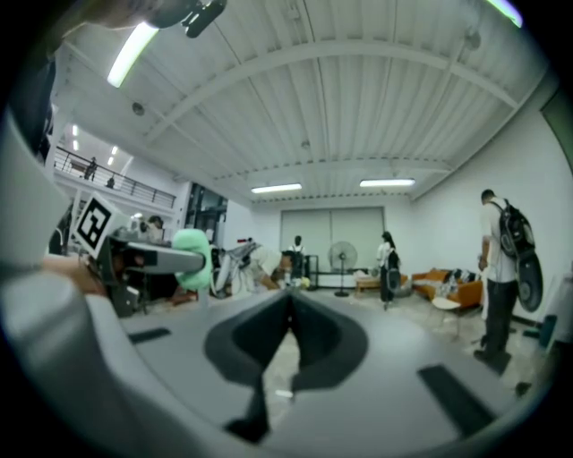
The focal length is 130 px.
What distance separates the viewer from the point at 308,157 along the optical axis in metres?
2.414

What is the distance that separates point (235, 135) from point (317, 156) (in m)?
1.488

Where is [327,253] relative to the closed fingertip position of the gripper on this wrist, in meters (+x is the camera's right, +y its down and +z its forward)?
(1.211, 0.881, 4.223)

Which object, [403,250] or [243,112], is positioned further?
[403,250]

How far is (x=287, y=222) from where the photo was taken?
488.0cm

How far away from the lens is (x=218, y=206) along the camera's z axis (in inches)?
241.60

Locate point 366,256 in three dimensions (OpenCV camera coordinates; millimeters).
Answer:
(2468, 1007, 4004)

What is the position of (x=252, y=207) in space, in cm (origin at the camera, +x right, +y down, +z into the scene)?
(-151.2, -73.6, 521.9)

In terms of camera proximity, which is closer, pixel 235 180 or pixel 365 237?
pixel 235 180

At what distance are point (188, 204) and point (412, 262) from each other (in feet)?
36.162

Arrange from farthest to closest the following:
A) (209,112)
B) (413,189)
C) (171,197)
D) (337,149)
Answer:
(171,197), (413,189), (337,149), (209,112)

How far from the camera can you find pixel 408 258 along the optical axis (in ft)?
11.057

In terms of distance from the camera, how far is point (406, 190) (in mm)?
3375

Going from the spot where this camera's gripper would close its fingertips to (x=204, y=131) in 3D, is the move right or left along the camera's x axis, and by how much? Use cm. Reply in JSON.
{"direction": "left", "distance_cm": 134.4}

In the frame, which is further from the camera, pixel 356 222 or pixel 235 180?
pixel 356 222

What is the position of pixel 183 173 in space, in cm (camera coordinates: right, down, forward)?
(-237.0, -115.5, 238.7)

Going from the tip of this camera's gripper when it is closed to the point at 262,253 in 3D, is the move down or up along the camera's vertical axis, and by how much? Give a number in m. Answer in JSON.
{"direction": "down", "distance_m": 0.243}

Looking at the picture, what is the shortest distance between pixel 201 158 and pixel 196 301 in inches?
122.97

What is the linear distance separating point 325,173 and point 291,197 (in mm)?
1705

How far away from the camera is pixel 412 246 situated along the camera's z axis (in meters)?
3.385

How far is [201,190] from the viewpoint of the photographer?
689.2 cm

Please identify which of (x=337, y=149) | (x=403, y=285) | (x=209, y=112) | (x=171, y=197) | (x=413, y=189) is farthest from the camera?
(x=171, y=197)

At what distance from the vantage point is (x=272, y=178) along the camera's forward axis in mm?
2883

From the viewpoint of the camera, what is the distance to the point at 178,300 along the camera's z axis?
2.196 m

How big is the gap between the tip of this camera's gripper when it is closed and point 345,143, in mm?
2481

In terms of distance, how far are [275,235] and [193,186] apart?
666.4 centimetres

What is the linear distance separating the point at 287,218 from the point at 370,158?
330.5 centimetres
